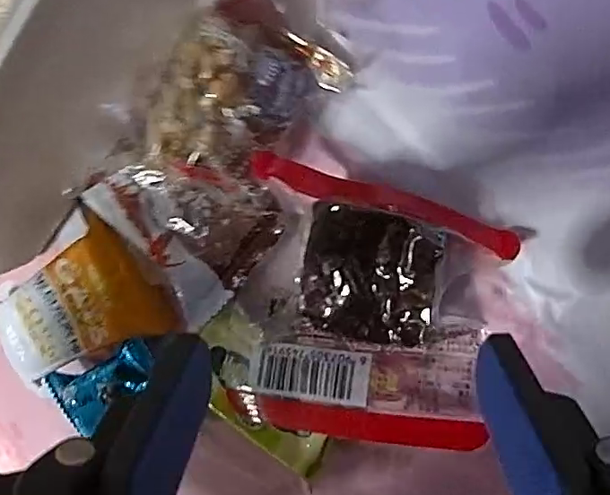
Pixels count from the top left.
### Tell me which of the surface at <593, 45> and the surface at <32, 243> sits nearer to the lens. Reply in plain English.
The surface at <593, 45> is the nearer one.

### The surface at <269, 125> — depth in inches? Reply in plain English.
It's 6.3 in away.

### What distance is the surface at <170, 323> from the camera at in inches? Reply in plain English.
8.4 in or so.

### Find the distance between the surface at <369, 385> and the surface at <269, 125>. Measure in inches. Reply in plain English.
Around 3.4 in, point to point.

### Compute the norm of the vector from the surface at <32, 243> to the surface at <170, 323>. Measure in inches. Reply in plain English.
approx 3.2 in

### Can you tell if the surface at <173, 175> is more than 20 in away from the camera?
no

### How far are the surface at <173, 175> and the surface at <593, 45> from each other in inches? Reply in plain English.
Somewhere around 5.2 in.

